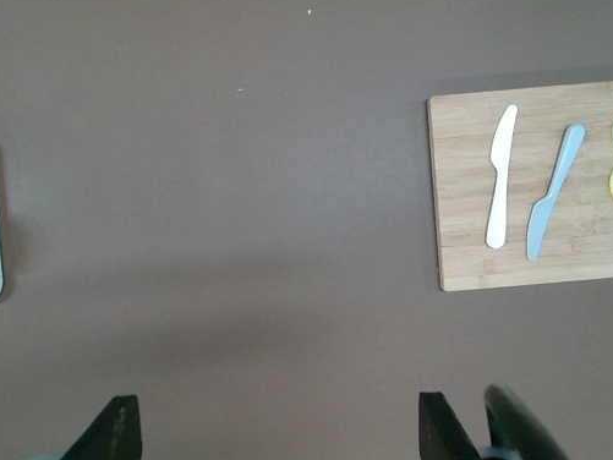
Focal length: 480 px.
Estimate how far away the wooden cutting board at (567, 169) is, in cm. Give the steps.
True span ≈ 23.7 cm
Edges: (561, 85), (577, 279)
Apparent span = √((577 − 561)² + (279 − 85)²) = 195 px
Distance = focal length × true span ÷ apparent span = 480 × 23.7 ÷ 195 = 58.3 cm
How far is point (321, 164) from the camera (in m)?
0.586
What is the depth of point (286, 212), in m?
0.589
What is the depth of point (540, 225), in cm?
57.4
